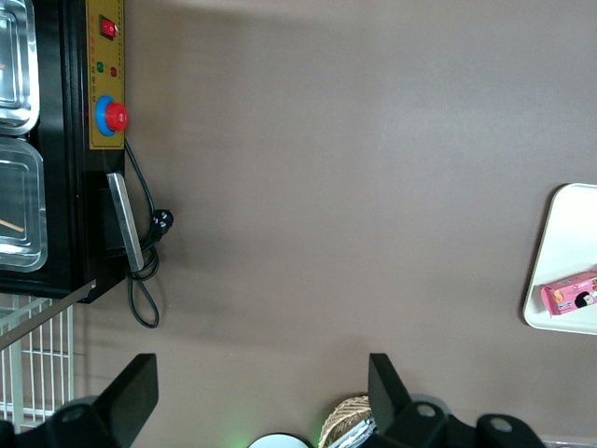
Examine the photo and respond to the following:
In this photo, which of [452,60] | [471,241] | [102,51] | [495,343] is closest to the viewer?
[102,51]

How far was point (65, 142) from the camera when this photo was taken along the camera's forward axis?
1.503 ft

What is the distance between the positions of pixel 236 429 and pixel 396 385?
0.708 metres

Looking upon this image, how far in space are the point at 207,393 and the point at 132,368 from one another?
64.6cm

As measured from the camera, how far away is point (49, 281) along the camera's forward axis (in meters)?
0.491

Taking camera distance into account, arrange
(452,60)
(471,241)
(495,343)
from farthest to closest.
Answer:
(495,343) > (471,241) > (452,60)

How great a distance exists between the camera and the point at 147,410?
0.422ft

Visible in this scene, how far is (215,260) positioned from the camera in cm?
63.6

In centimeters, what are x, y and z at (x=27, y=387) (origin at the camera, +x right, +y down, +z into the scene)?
(-52.8, 30.7, 69.6)

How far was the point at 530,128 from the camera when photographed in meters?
0.566

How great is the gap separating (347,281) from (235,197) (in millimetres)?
241

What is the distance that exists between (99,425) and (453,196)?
0.595 meters

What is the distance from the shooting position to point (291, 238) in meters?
0.620

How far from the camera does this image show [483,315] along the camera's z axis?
63.7 centimetres

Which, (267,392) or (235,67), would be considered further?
(267,392)

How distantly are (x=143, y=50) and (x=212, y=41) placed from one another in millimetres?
110

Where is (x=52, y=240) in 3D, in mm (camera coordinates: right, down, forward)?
(-330, 15, 478)

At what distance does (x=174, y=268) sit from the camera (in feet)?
2.116

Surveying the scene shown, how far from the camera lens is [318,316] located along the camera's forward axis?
0.651 meters

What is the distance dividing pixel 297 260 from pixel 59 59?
434mm

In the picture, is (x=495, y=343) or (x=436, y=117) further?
(x=495, y=343)

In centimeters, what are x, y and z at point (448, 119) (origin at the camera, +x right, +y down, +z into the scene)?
(23.2, -17.3, 56.7)
